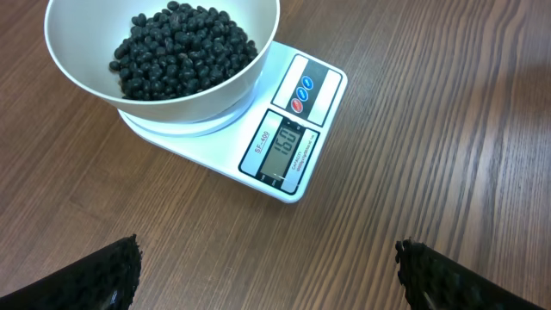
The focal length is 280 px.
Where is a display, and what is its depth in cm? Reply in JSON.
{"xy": [287, 138], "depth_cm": 26.3}
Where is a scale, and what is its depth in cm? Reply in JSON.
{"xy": [259, 143], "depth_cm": 25.7}
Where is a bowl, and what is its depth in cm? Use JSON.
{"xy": [87, 24], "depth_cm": 22.9}
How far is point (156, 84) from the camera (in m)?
0.230
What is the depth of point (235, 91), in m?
0.200
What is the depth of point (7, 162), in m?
0.263
